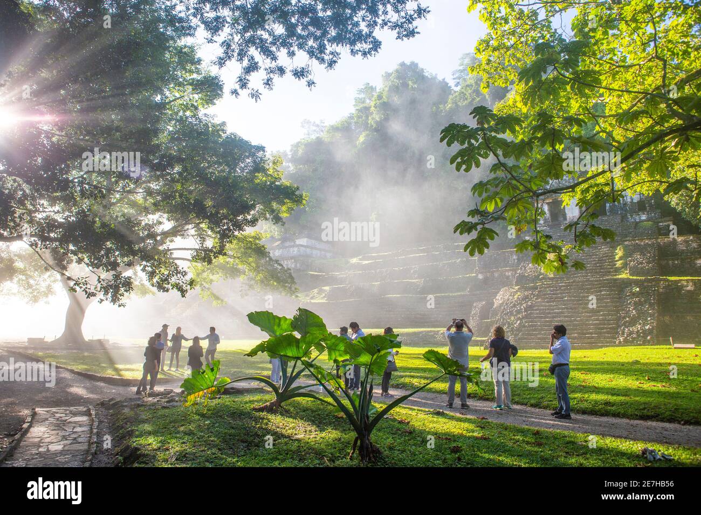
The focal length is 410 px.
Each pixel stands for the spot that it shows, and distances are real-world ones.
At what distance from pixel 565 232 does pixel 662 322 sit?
51.9 feet

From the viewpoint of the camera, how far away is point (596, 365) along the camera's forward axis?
10.7 m

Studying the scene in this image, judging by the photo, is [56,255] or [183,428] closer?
[183,428]

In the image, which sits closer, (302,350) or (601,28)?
(302,350)

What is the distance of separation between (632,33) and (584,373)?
7.13 meters

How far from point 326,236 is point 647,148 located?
174 ft

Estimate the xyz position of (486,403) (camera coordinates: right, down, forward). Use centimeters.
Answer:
(260, 281, 795)

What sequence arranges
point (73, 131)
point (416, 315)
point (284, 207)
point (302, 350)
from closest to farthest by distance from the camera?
point (302, 350), point (73, 131), point (284, 207), point (416, 315)

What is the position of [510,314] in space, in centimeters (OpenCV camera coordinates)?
(758, 269, 1959)

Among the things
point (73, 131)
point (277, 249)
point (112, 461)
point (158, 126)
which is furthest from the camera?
point (277, 249)

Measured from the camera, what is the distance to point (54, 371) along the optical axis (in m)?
13.4

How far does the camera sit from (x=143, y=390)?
973cm

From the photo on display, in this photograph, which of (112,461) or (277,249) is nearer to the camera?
(112,461)

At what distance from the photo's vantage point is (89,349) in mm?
22703

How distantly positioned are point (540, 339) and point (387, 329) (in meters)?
11.9

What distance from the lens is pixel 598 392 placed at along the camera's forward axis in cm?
765

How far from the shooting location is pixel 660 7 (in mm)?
6500

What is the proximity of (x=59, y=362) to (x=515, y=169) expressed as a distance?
17.8m

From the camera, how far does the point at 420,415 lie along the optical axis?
22.0ft

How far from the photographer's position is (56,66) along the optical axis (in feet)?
30.2

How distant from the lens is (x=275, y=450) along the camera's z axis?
175 inches

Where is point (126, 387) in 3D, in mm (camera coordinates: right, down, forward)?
(-6203, 3591, 11477)

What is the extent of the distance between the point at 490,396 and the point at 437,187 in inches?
1718
